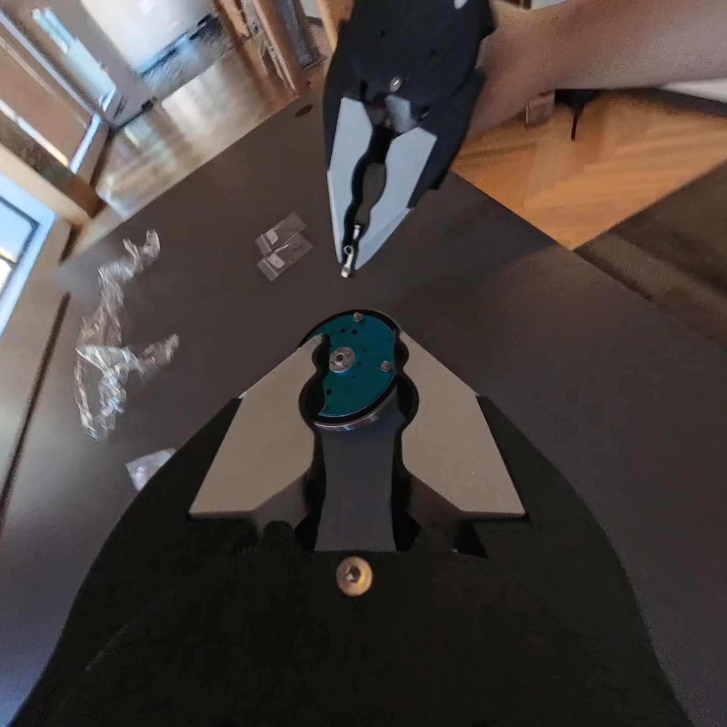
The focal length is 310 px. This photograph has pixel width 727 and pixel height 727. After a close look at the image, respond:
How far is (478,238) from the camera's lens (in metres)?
0.26

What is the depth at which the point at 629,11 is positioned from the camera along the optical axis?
195 mm

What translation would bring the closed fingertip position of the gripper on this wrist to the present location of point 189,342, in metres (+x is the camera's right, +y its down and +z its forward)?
(-0.193, -0.009, 0.187)

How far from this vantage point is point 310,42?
4.07m

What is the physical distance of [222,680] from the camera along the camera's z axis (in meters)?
0.04

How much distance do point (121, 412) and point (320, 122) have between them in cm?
50.8

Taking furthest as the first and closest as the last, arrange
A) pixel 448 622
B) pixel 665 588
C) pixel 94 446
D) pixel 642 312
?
pixel 94 446, pixel 642 312, pixel 665 588, pixel 448 622

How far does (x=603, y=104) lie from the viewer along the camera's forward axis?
1.98m

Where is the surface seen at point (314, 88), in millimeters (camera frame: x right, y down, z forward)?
(-92, -519, 576)

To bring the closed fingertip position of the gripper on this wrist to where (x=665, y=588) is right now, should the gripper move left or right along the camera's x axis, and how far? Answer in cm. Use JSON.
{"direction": "right", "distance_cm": 12.8}

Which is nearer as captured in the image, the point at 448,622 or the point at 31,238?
the point at 448,622

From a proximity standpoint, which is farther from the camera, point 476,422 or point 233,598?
point 476,422

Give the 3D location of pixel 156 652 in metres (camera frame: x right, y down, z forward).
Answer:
(-0.029, 0.040, 0.043)

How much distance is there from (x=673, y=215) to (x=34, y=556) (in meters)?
2.28

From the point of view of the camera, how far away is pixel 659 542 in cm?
13.6

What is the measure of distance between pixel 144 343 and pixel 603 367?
0.45 metres

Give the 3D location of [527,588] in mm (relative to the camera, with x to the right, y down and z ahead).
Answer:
(26, 36, 49)

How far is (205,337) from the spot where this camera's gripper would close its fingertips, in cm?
25.0

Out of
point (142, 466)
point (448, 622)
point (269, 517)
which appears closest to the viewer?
point (448, 622)

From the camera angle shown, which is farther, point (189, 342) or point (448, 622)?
point (189, 342)

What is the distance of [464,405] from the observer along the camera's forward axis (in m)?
0.09

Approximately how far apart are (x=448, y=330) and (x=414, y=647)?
20.3 cm

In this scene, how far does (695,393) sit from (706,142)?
7.886ft

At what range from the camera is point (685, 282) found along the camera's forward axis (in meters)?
1.28

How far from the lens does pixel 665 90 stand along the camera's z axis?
69.20 inches

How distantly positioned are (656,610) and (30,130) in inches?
292.38

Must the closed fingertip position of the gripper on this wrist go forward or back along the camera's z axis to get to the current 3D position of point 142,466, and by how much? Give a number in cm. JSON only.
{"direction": "forward", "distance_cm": 8.9}
